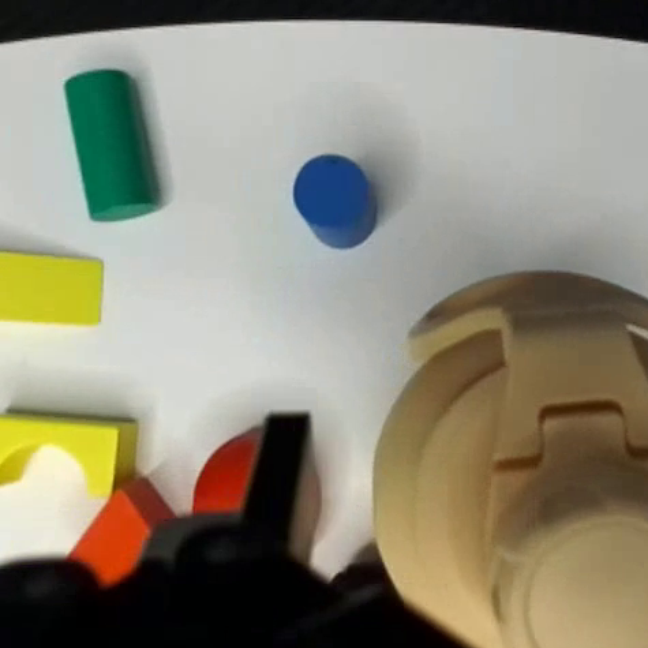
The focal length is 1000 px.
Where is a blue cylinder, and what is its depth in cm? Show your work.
Location: (330, 194)
Endpoints: (306, 221), (367, 179)
Size in pixels = √((367 − 306)² + (221 − 179)²) = 74 px
Actual size ≈ 3.0 cm
Distance from the camera = focal length × actual size ÷ size in pixels = 1000 × 3.0 ÷ 74 = 40.5 cm
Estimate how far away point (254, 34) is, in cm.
47.2
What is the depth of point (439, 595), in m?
0.210
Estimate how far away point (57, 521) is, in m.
0.459
